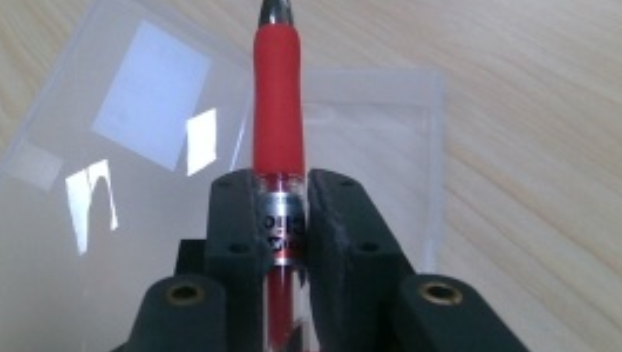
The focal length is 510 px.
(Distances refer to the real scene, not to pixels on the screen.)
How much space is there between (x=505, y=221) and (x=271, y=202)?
0.12 m

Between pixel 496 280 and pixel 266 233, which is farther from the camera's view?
pixel 496 280

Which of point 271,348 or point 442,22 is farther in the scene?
point 442,22

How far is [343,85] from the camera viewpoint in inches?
9.22

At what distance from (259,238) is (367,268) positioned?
1.8cm

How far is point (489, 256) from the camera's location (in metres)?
0.18

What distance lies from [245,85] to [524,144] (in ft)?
0.37

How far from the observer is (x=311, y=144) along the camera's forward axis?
0.22 m

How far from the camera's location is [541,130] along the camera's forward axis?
0.21 meters

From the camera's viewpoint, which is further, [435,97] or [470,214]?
[435,97]

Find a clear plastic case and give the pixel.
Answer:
(92, 207)

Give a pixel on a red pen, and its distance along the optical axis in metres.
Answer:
[278, 78], 0.115 metres

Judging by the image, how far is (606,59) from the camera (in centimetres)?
23.2

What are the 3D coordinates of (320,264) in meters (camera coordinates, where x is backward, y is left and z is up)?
(-0.087, -0.001, -0.015)

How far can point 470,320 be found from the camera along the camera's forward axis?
6.7 cm

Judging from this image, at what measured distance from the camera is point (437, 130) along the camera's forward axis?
0.22 metres

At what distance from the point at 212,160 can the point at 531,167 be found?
0.12m

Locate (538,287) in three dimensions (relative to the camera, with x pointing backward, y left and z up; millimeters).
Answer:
(-177, -73, -36)

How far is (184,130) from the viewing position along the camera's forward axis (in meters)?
0.19
